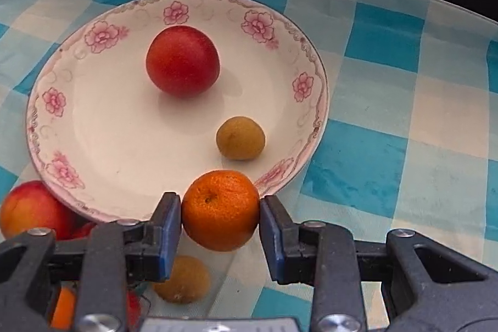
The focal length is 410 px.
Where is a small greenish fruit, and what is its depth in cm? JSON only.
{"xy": [240, 138], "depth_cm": 22.4}
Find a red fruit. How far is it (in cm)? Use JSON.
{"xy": [183, 61], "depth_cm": 24.7}
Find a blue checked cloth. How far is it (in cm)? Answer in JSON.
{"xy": [434, 112], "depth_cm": 24.7}
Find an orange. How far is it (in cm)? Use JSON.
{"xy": [221, 211], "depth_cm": 13.9}
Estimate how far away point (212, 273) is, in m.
0.204
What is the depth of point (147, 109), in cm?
26.8
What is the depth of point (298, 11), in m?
0.320
